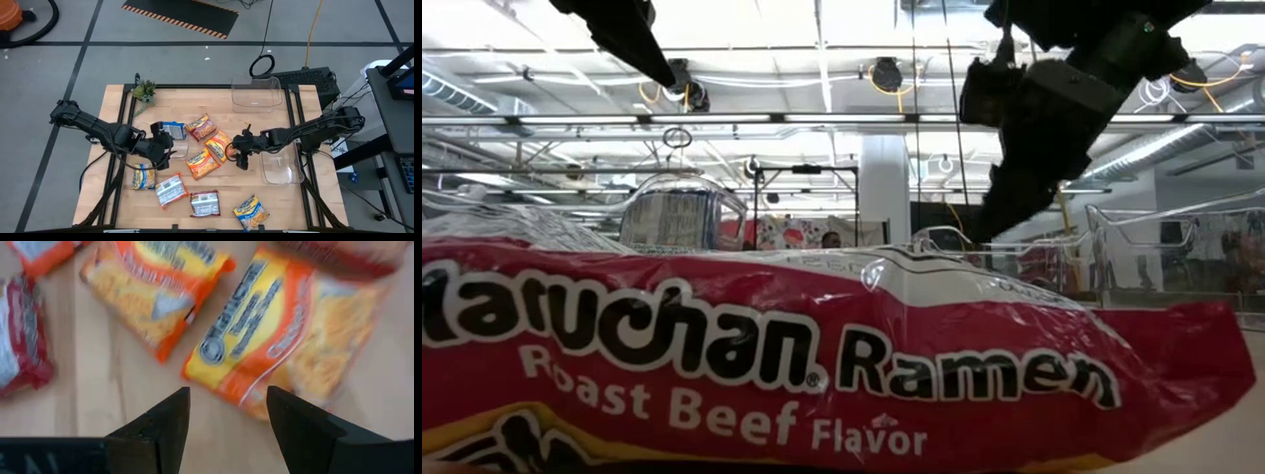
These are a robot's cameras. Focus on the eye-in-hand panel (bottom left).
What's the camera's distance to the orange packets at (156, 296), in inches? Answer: Close to 7.2 in.
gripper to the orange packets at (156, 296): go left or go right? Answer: Hmm, left.
